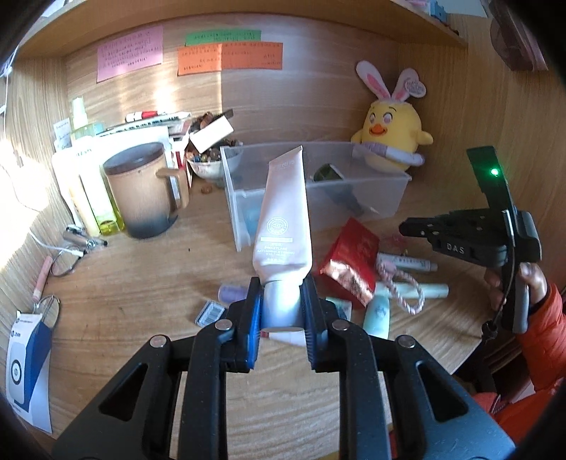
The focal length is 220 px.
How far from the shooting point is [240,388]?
134 mm

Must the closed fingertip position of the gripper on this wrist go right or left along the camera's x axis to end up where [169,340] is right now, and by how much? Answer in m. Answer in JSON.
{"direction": "left", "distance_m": 0.045}

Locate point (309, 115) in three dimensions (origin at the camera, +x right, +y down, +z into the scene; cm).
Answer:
(6.1, -25.8, 44.5)

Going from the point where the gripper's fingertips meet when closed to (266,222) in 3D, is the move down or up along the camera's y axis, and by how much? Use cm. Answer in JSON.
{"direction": "up", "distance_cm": 3.9}

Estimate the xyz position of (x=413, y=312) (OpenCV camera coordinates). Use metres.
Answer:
(0.124, 0.079, 0.167)

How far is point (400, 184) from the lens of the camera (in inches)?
10.98

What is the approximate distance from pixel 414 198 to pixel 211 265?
15.29 inches

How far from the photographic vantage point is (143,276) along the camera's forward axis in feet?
0.703

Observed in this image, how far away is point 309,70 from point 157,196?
39.5 cm

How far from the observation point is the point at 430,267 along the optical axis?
0.724ft

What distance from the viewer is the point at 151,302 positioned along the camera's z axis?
190 mm

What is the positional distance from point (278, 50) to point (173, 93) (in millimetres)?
226

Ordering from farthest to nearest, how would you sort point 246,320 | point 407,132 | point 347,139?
point 347,139 > point 407,132 > point 246,320

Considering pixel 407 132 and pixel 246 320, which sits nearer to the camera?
pixel 246 320

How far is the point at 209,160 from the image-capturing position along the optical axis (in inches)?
13.72

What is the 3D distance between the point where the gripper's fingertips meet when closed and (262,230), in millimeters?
36

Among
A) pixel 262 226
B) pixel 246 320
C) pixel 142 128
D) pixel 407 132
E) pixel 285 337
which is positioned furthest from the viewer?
pixel 407 132

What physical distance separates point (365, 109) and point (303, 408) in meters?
0.593

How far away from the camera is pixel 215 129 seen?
0.337 metres

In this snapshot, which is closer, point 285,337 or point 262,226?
point 262,226

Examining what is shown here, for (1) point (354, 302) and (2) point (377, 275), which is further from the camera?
(2) point (377, 275)

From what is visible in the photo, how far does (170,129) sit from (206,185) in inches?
5.19

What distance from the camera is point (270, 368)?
15.0 centimetres

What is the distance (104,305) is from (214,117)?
1.114 feet

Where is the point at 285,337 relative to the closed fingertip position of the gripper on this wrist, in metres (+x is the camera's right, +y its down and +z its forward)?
(0.003, 0.054, 0.032)

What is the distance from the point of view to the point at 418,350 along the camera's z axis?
57 mm

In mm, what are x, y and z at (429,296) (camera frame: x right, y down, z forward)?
(164, 76, 194)
